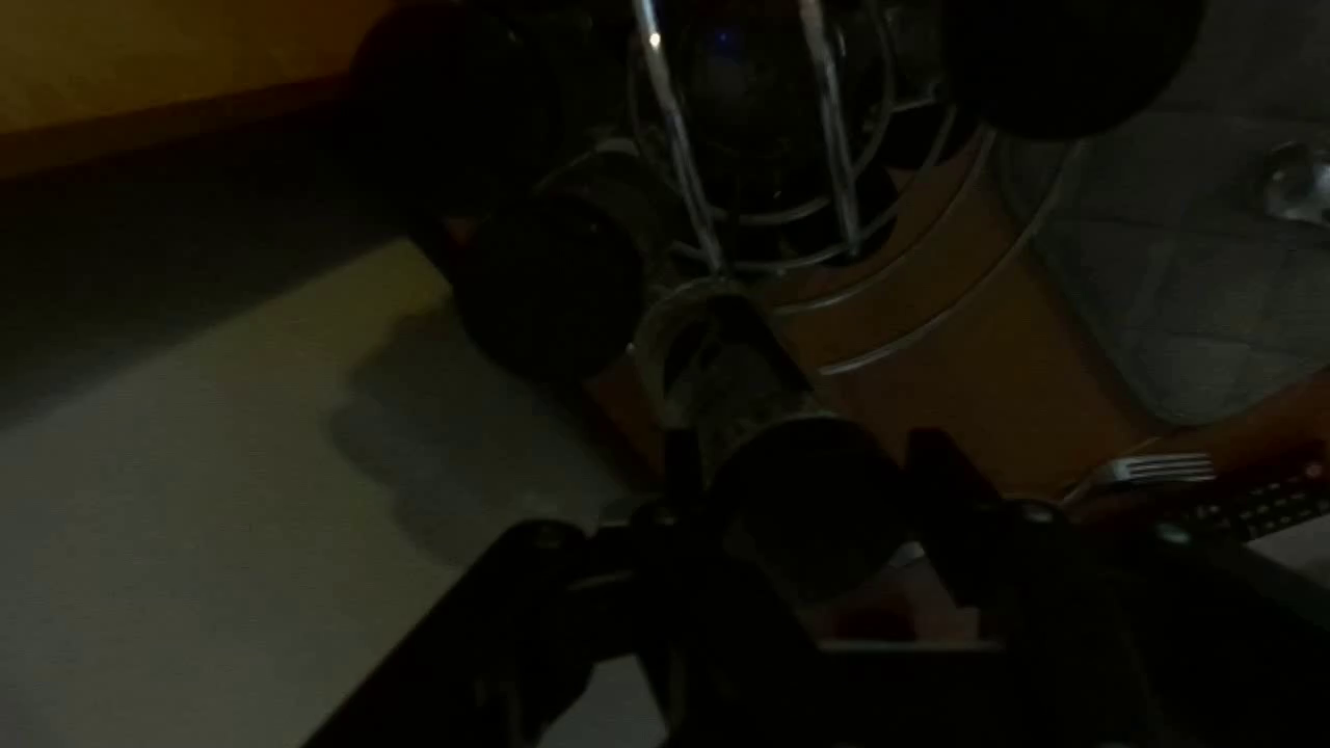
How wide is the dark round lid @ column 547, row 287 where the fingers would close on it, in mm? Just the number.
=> 44
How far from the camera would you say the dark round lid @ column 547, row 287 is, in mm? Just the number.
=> 181
